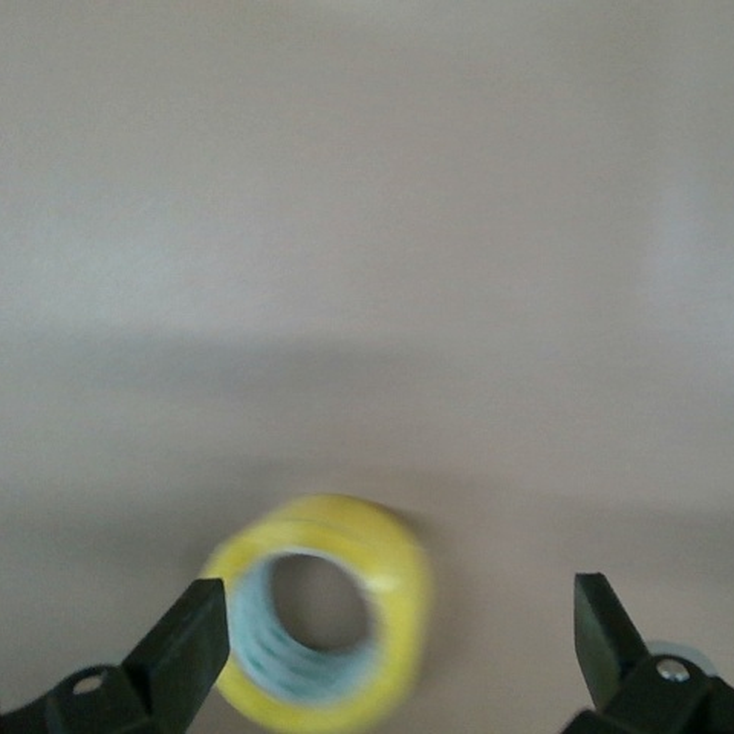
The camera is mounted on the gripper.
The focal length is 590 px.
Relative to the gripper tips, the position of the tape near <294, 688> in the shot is lower.
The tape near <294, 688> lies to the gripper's left.
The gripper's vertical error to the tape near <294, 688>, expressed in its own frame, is 0.112 m down.
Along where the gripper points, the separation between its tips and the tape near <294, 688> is 0.115 m.
